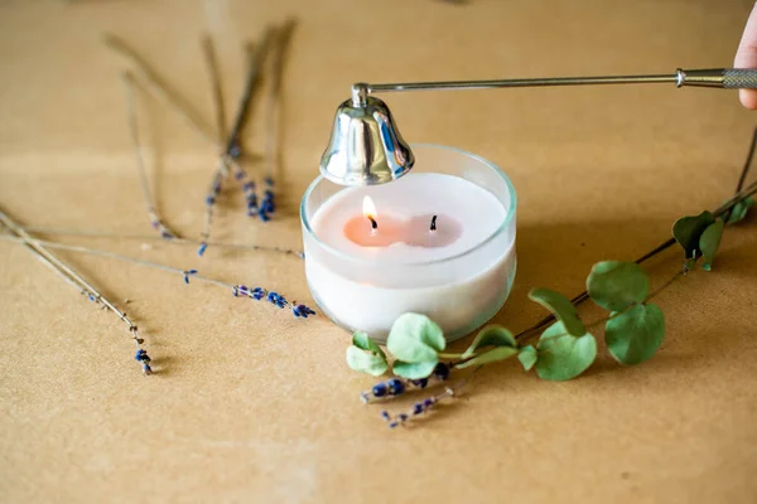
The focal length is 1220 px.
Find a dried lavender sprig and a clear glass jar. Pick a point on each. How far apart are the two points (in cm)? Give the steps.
Dried lavender sprig: pixel (173, 241), depth ≈ 66.3 cm
Clear glass jar: pixel (416, 280), depth ≈ 54.6 cm
Gap in the image plane ≈ 13.0 cm
Depth gap = 66.3 - 54.6 = 11.7 cm
Distance = √(gap in the image plane² + depth gap²) = √(13.0² + 11.7²) = 17.5 cm
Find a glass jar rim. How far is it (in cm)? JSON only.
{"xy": [422, 262], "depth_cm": 54.0}
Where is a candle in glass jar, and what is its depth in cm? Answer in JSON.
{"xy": [411, 251], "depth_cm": 56.6}
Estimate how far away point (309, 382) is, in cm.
56.0
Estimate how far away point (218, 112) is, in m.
0.79
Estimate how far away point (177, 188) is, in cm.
71.3
